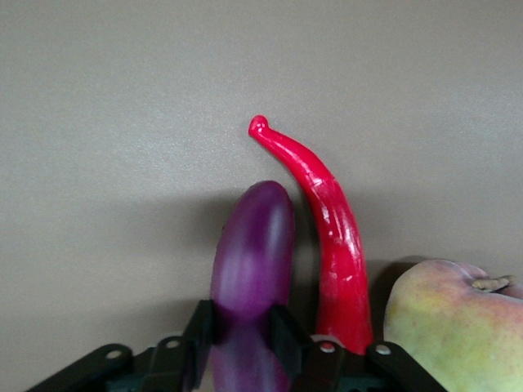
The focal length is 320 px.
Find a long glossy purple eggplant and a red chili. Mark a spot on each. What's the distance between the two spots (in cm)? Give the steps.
Long glossy purple eggplant: pixel (253, 260), depth ≈ 14.0 cm
Red chili: pixel (344, 310), depth ≈ 16.2 cm
Gap in the image plane ≈ 5.5 cm
Depth gap = 16.2 - 14.0 = 2.2 cm
Straight-line distance = √(gap in the image plane² + depth gap²) = √(5.5² + 2.2²) = 5.9 cm
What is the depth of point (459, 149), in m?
0.188
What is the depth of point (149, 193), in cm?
17.5
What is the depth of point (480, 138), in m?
0.189
